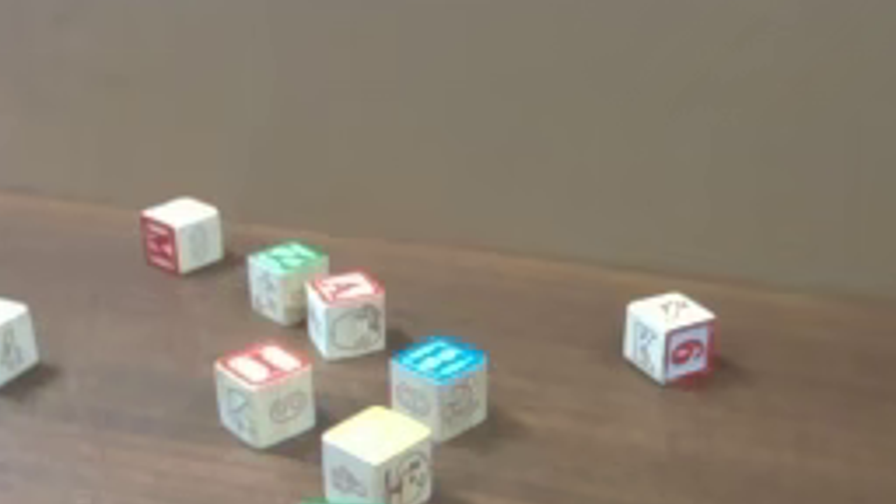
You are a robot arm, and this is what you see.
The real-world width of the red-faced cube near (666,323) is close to 4.0 centimeters.
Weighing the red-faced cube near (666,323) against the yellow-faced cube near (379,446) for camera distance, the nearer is the yellow-faced cube.
